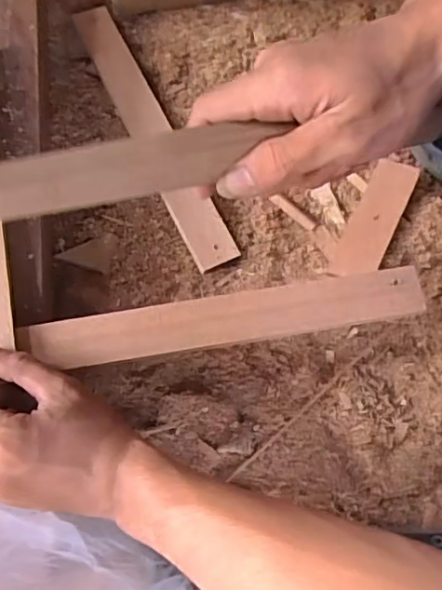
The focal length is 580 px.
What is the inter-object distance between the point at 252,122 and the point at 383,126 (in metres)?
0.064

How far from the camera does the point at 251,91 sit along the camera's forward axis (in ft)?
0.945

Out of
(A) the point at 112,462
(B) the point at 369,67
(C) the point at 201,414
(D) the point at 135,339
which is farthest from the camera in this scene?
(C) the point at 201,414

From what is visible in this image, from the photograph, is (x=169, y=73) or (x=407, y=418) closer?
(x=407, y=418)

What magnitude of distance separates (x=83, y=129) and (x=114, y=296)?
173 mm

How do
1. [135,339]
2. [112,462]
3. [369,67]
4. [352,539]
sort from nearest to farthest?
[352,539], [369,67], [112,462], [135,339]

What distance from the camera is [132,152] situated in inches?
10.93

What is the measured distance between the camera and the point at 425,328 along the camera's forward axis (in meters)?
0.498

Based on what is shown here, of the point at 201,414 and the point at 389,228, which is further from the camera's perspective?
the point at 389,228

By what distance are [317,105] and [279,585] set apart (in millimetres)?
216

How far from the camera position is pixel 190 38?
0.585 m

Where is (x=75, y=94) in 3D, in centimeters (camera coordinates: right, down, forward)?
(-13.8, -19.0, 55.4)

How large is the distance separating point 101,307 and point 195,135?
227 millimetres

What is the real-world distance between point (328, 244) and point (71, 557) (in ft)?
1.054

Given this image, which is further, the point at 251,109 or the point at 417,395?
the point at 417,395

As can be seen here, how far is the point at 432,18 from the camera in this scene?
28.9 centimetres

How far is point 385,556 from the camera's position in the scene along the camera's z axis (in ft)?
0.737

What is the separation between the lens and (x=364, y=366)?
0.483 metres

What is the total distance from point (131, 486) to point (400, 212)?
33.4 centimetres

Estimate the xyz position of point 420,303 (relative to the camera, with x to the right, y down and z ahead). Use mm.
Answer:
(146, 7, 440)

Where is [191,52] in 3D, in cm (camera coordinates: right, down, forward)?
(-3.0, -23.6, 57.9)

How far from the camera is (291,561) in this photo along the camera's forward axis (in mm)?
235

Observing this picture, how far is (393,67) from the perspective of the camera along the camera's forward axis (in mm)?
288
